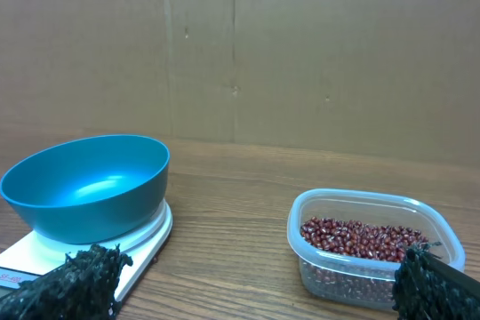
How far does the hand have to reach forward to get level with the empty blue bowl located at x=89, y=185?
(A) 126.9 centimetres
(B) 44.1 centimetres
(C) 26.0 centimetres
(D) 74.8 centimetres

C

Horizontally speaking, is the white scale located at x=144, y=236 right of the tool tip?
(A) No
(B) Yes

A

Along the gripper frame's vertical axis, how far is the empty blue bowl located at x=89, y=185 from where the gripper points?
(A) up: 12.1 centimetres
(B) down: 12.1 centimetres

B

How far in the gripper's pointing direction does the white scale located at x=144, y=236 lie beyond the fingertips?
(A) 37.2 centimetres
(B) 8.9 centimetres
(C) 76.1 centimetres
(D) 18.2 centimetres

D

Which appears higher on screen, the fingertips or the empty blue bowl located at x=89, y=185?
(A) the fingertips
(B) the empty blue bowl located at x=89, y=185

B

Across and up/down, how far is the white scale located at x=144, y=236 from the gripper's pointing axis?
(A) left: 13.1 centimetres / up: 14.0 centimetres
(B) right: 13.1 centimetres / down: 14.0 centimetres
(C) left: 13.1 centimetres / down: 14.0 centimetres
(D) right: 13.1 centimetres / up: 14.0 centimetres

C

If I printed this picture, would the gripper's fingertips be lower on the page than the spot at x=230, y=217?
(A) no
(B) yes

B

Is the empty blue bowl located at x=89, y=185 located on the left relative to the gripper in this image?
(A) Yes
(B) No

A

